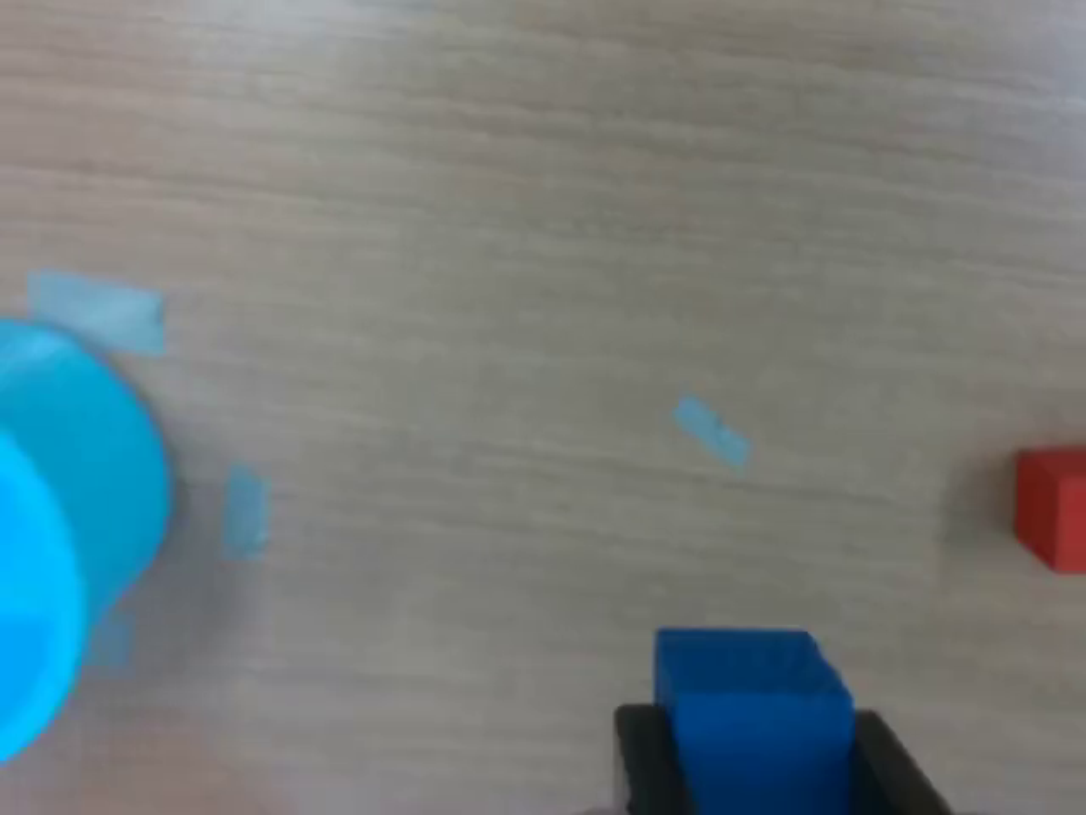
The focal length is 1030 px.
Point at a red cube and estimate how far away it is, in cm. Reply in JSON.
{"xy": [1049, 476], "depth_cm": 25.6}
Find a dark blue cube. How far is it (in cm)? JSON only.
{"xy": [793, 725], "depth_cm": 14.1}
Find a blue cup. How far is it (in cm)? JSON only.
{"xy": [85, 466], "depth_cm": 22.0}
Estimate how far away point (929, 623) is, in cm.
28.7
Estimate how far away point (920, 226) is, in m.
0.255
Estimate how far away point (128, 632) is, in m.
0.292
